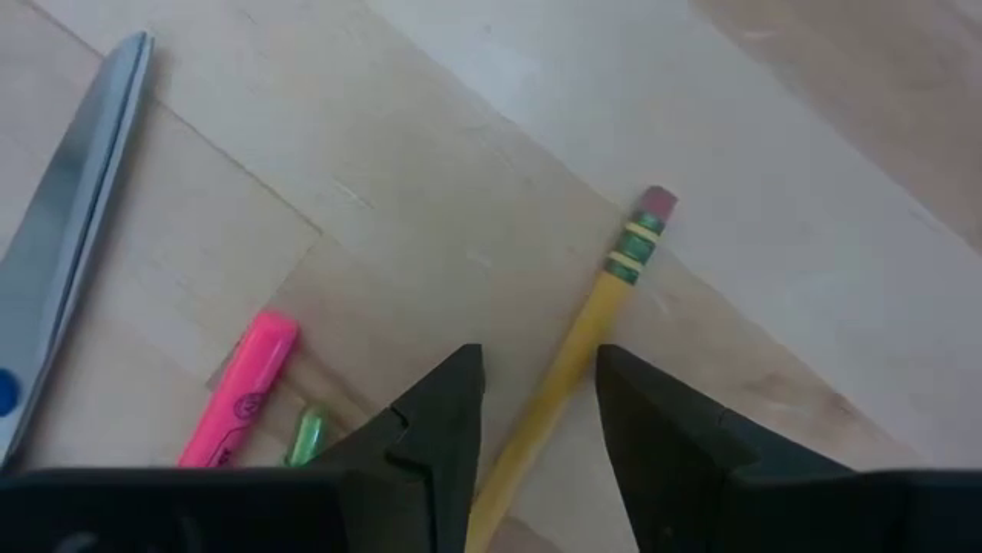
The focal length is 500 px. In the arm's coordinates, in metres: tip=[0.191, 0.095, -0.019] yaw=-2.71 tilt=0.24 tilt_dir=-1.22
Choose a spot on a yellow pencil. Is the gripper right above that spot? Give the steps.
Yellow pencil: pixel (591, 331)
Going straight down, the gripper lands at: (541, 364)
Error right in the picture ≈ 0.011 m
Error up in the picture ≈ 0.008 m
Picture right, in the arm's axes = (cos(yaw), sin(yaw)) = (cos(-2.71), sin(-2.71)) = (-0.908, -0.418)
Picture up, in the arm's axes = (-sin(yaw), cos(yaw)) = (0.418, -0.908)
Move = error right * picture right + error up * picture up = 0.011 * (-0.908, -0.418) + 0.008 * (0.418, -0.908) = (-0.007, -0.012) m
Target = tip + move = (0.191, 0.095) + (-0.007, -0.012) = (0.184, 0.083) m
Length of the move = sqrt((-0.007)^2 + (-0.012)^2) = 0.014 m
Lined up (within 0.02 m)? 0.014 < 0.02, so yes
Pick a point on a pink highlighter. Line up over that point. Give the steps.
Pink highlighter: pixel (238, 407)
Going straight down, the gripper lands at: (541, 364)
Error right in the picture ≈ -0.064 m
Error up in the picture ≈ -0.007 m
Picture right, in the arm's axes = (cos(yaw), sin(yaw)) = (cos(-2.71), sin(-2.71)) = (-0.908, -0.418)
Picture up, in the arm's axes = (-sin(yaw), cos(yaw)) = (0.418, -0.908)
Move = error right * picture right + error up * picture up = -0.064 * (-0.908, -0.418) + (-0.007) * (0.418, -0.908) = (0.055, 0.033) m
Target = tip + move = (0.191, 0.095) + (0.055, 0.033) = (0.246, 0.128) m
Length of the move = sqrt(0.055^2 + 0.033^2) = 0.064 m
Already lined up (within 0.02 m)? 0.064 >= 0.02, so no
